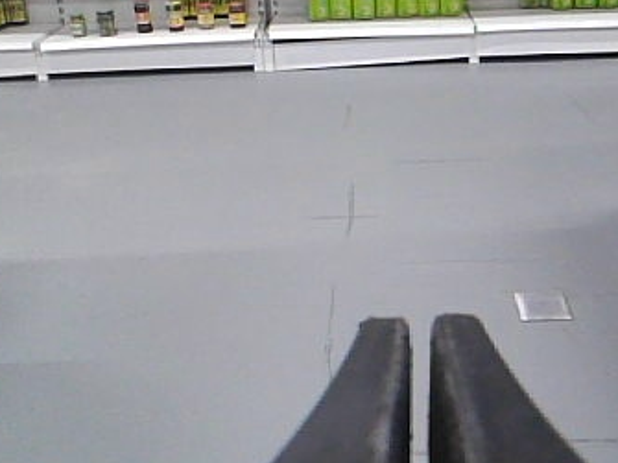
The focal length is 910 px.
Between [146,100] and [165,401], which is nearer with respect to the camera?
[165,401]

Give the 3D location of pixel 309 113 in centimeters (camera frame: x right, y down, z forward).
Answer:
(-0.4, -43.6, 335.7)

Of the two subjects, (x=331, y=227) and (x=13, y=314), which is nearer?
(x=13, y=314)

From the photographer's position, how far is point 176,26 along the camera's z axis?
3.969 m

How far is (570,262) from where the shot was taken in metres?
2.153

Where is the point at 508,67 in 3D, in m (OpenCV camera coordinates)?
(0.835, -0.693, 3.749)

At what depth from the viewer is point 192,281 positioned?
2225 mm

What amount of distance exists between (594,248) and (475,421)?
2.231 metres

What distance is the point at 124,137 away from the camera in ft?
10.606

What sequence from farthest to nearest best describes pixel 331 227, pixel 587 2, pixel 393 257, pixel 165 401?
pixel 587 2 > pixel 331 227 > pixel 393 257 > pixel 165 401

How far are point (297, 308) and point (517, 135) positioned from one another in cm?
126.4

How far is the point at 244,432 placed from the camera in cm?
168.7

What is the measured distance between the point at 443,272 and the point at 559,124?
1150mm

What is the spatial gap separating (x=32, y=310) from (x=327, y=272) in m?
0.667

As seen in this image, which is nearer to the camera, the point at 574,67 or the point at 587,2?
the point at 574,67

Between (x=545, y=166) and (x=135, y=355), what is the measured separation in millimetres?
1386

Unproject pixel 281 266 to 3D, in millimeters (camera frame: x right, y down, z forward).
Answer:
(-68, 84, 2258)

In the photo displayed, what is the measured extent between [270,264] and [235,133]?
1.029 meters

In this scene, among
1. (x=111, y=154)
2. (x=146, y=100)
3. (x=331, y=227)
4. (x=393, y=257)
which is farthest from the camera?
(x=146, y=100)

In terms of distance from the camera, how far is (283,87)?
3.675 m

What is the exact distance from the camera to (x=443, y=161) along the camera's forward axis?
2.825 meters

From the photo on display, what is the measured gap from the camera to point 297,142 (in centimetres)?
307.5

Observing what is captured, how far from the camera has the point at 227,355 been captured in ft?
6.305
